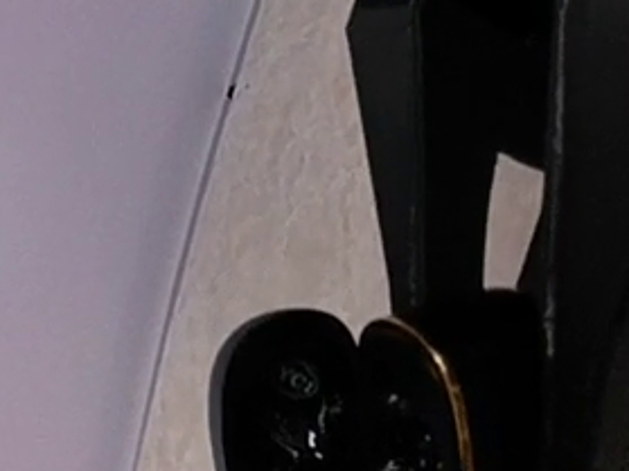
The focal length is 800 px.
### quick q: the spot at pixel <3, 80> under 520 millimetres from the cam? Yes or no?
no

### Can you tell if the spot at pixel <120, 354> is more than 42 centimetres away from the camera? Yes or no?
yes

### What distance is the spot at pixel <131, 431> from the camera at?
74.4 centimetres

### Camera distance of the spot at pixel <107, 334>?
72.8 centimetres

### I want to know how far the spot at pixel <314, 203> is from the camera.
61.6 centimetres

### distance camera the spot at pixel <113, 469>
73.0 centimetres

